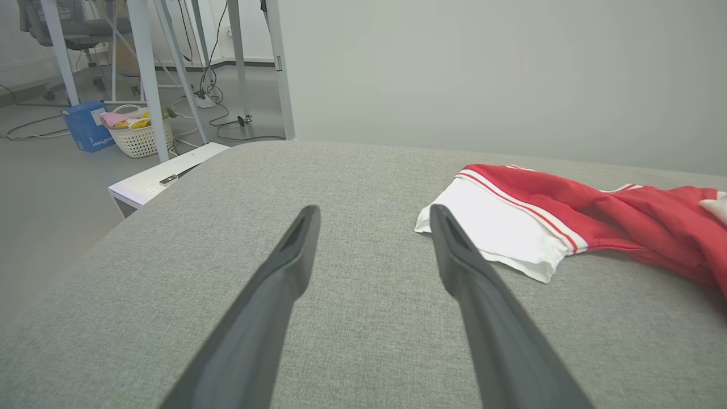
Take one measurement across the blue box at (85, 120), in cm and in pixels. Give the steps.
True span ≈ 20.3 cm
Edges: (81, 104), (95, 151)
Span in the image = √((95 - 81)² + (151 - 104)²) = 49 px
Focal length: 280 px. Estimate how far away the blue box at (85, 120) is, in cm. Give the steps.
Depth = focal length × true span / span in the image = 280 × 20.3 / 49 = 116.0 cm
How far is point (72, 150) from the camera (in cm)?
123.1
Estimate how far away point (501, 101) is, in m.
0.597
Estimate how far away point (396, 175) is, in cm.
36.7
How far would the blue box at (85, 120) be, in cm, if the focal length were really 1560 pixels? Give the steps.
Depth = focal length × true span / span in the image = 1560 × 20.3 / 49 = 646.3 cm
